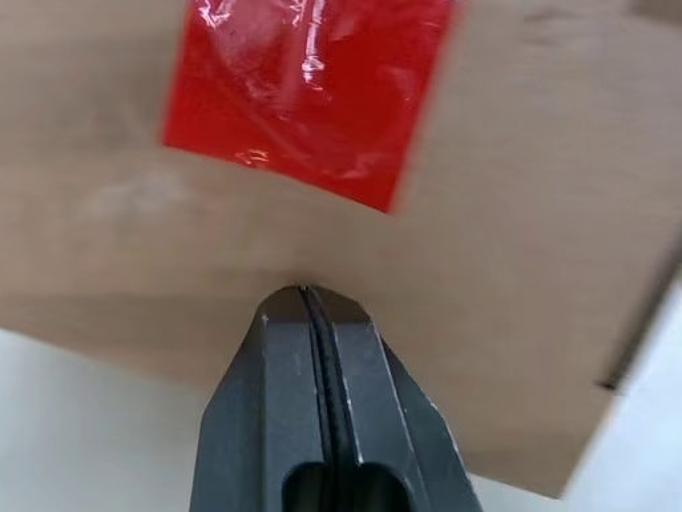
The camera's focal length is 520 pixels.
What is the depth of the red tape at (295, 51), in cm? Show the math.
Physical size: about 4.1 cm
Edges: (184, 17), (428, 92)
Apparent size = sqrt((428 - 184)^2 + (92 - 17)^2) = 255 px
Distance from the camera = focal length * physical size / apparent size = 520 * 4.1 / 255 = 8.4 cm
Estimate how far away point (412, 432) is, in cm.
6.2
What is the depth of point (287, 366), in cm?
6.6
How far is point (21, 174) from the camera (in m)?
0.095
